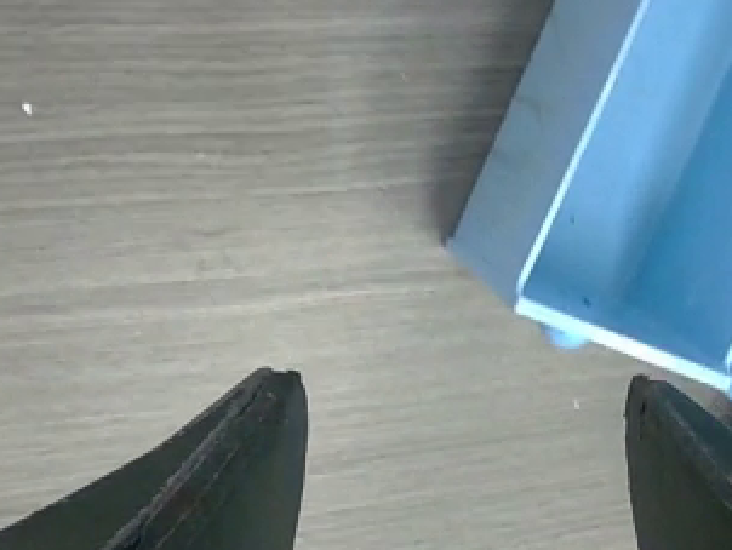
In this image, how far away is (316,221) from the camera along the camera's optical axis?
311 mm

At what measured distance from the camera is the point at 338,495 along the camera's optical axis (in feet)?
1.109

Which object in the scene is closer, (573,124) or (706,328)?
(573,124)

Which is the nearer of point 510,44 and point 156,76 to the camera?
point 156,76

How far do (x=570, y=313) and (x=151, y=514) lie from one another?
18.8 cm

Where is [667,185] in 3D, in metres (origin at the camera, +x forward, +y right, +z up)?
(0.328, 0.107, 0.032)

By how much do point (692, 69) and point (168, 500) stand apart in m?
0.280

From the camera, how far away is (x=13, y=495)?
312mm

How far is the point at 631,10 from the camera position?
0.245m

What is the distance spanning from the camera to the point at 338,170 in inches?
12.11

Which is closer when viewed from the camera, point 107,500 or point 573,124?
point 107,500

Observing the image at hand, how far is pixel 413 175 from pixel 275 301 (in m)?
0.061

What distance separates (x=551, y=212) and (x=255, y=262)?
0.104 meters

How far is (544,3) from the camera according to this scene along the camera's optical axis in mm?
308

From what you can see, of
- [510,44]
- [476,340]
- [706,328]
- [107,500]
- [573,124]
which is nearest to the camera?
[107,500]

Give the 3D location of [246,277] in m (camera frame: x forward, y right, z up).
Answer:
(0.310, -0.037, -0.001)

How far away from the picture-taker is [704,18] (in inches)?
12.50

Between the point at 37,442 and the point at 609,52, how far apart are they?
0.687ft

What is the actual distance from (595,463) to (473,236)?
0.118 meters

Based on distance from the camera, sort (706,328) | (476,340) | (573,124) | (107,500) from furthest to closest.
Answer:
(476,340)
(706,328)
(573,124)
(107,500)

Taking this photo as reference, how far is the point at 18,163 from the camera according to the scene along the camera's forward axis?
0.940ft

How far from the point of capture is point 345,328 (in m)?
0.322

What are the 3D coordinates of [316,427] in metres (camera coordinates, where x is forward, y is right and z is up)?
(0.330, -0.016, -0.052)
